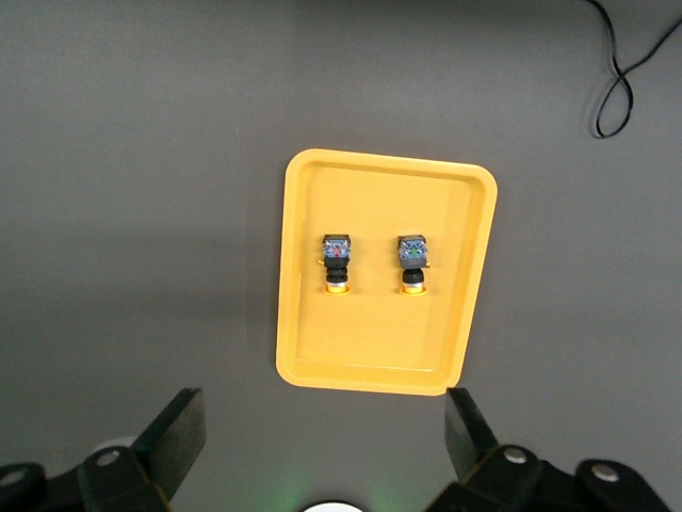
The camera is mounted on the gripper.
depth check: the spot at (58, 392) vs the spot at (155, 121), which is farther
the spot at (58, 392)
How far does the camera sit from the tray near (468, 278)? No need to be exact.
approx. 55 centimetres
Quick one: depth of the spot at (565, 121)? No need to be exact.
approx. 52 centimetres
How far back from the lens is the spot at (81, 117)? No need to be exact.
approx. 51 centimetres
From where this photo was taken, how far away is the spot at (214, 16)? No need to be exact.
approx. 48 centimetres
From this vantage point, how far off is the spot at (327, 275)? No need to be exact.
approx. 55 centimetres
